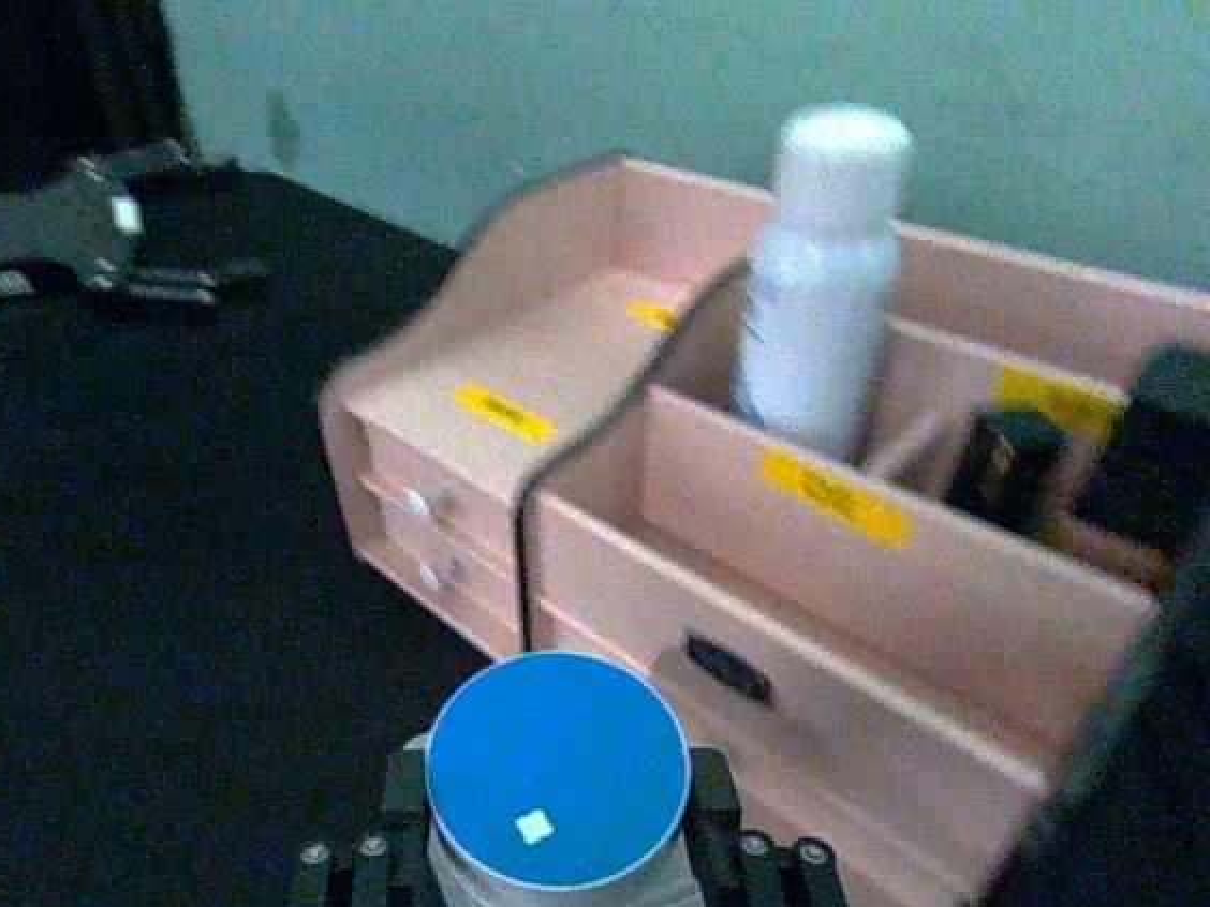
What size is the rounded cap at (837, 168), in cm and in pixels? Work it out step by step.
True span ≈ 3.4 cm
Opposite edges: (777, 168), (906, 168)
Apparent span = 906 - 777 = 129 px
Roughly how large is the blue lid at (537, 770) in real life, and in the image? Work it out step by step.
True span ≈ 4.5 cm
Opposite edges: (428, 770), (687, 770)
Apparent span = 687 - 428 = 259 px
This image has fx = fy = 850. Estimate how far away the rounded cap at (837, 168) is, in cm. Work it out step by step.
Distance = focal length × true span / apparent span = 850 × 3.4 / 129 = 22.4 cm
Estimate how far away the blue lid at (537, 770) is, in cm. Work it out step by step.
Distance = focal length × true span / apparent span = 850 × 4.5 / 259 = 14.8 cm
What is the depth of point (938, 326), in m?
0.32
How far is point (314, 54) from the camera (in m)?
0.70
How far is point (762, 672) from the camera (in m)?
0.23
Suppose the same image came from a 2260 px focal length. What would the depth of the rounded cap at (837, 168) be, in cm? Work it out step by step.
Distance = focal length × true span / apparent span = 2260 × 3.4 / 129 = 59.6 cm
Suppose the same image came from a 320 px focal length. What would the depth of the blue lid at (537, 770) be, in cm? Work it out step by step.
Distance = focal length × true span / apparent span = 320 × 4.5 / 259 = 5.6 cm
